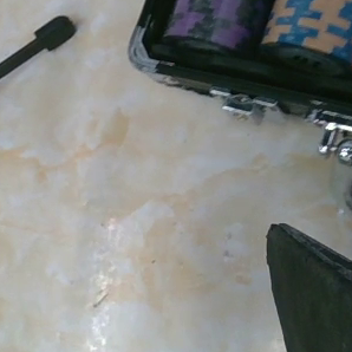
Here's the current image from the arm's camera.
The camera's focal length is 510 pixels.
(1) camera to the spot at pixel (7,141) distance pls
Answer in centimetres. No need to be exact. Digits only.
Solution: 30
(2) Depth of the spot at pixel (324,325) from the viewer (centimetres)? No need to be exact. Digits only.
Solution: 11
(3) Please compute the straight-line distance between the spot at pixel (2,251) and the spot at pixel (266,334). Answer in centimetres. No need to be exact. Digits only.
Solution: 16
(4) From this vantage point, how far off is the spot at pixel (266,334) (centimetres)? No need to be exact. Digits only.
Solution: 22
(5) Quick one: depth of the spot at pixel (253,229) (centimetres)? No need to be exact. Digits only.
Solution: 23
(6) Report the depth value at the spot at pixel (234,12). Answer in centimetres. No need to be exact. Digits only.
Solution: 21
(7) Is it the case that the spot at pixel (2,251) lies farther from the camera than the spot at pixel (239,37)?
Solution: yes
